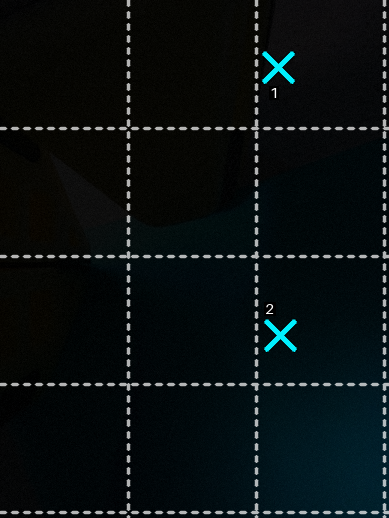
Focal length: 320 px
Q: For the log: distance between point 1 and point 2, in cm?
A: Around 14.0 centimeters.
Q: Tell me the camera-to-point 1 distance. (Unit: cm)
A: Around 15.0 centimeters.
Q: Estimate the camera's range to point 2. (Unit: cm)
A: Around 6.2 centimeters.
